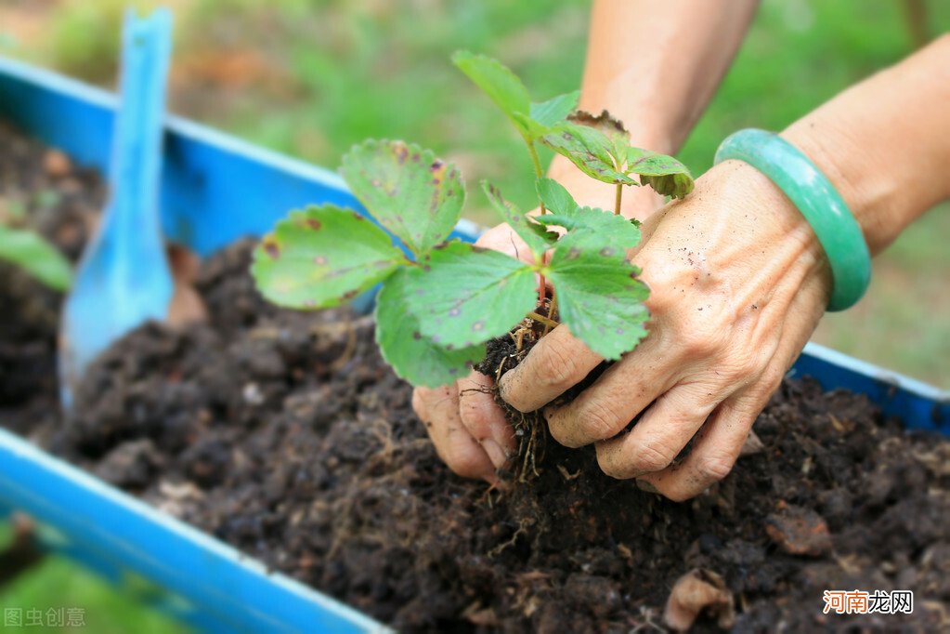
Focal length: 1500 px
**Does the small seedling in soil at column 461, row 272 stretch wider than 100mm?
(A) Yes
(B) No**
(A)

**Does the trowel handle stretch wider than 10mm?
(A) No
(B) Yes**
(B)

**What would a ruler say the trowel handle is, lengthwise?
(A) 124mm
(B) 68mm**
(A)

